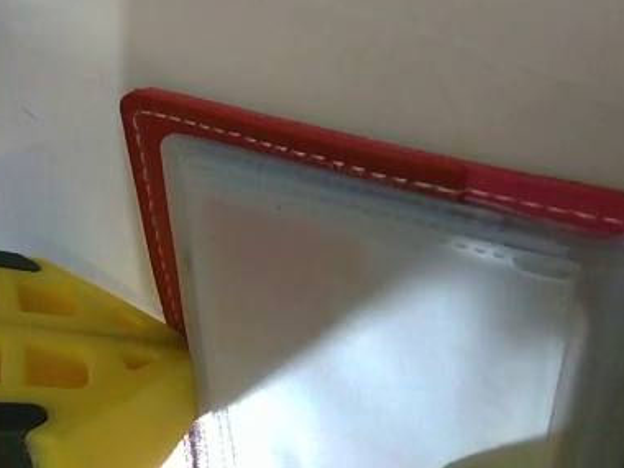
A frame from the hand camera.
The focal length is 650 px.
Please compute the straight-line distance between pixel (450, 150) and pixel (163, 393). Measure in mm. Straight line: 66 millimetres.
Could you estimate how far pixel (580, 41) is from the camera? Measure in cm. Estimated at 6.4 centimetres.
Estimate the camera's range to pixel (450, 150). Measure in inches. 3.0 inches, roughly.
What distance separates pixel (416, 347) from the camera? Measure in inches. Roughly 3.2 inches.
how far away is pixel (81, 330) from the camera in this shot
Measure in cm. It's about 11.3 centimetres away.
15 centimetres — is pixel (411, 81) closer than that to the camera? yep
